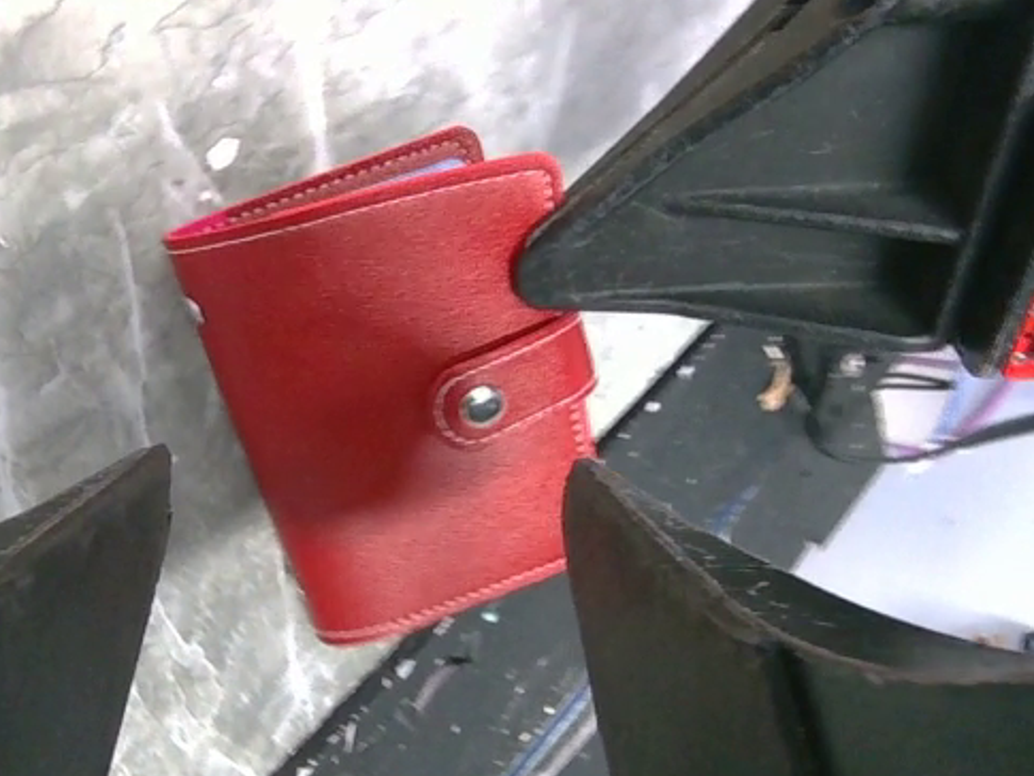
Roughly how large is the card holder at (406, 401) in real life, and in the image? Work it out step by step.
Actual size: about 10.1 cm
Opposite edges: (346, 166), (506, 591)
Size in the image = sqrt((506 - 346)^2 + (591 - 166)^2) = 454 px
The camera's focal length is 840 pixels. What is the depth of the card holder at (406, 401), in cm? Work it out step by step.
Depth = focal length * actual size / size in the image = 840 * 10.1 / 454 = 18.7 cm
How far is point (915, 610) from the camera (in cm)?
42.0
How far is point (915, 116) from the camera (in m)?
0.136
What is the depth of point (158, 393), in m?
0.182
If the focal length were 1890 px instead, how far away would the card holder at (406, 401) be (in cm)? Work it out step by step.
Depth = focal length * actual size / size in the image = 1890 * 10.1 / 454 = 42.0 cm
